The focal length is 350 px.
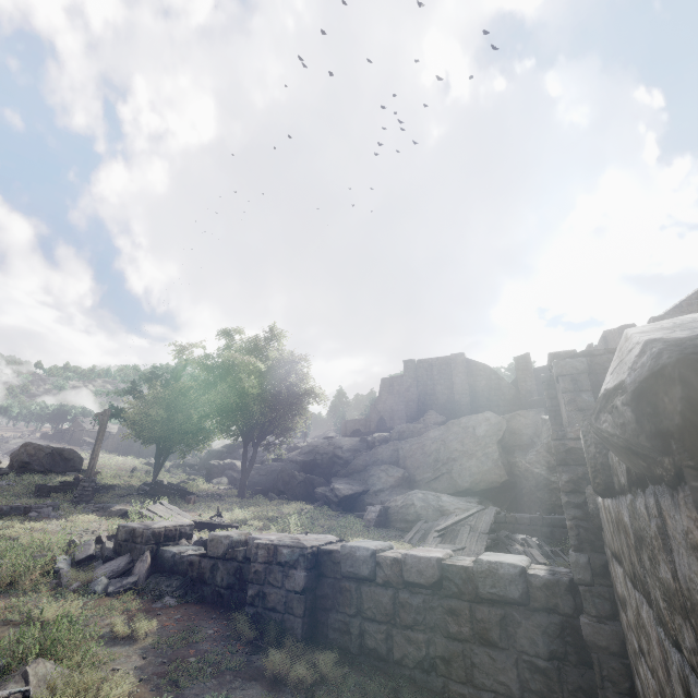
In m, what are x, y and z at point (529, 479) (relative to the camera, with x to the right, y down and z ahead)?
(10.59, 7.65, 20.48)

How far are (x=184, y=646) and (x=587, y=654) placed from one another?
5.62 metres

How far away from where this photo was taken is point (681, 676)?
1.12m

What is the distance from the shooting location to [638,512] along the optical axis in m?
1.27

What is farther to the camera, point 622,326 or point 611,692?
point 622,326

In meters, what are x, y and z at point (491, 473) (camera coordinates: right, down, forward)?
(9.12, 8.00, 22.36)

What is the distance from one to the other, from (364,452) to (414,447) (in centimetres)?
574

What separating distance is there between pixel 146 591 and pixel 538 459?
2010 cm

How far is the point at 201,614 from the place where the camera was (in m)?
6.55

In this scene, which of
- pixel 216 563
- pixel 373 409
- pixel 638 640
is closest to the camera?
pixel 638 640

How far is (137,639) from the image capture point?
5.48m

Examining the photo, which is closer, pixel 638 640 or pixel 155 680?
pixel 638 640

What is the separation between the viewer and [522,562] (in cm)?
494

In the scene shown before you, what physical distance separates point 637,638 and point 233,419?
82.6 feet

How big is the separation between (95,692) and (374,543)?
411 cm

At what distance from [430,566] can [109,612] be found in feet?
19.2

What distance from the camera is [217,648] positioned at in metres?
5.32

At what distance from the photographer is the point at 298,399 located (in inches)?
1128

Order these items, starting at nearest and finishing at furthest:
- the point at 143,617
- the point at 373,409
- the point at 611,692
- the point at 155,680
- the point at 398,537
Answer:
the point at 611,692, the point at 155,680, the point at 143,617, the point at 398,537, the point at 373,409

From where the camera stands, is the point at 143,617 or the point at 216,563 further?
the point at 216,563

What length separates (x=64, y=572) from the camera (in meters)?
7.61

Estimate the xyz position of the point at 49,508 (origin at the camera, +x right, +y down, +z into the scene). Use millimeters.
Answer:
(-12311, 6570, 14352)

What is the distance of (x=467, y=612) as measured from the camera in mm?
4918
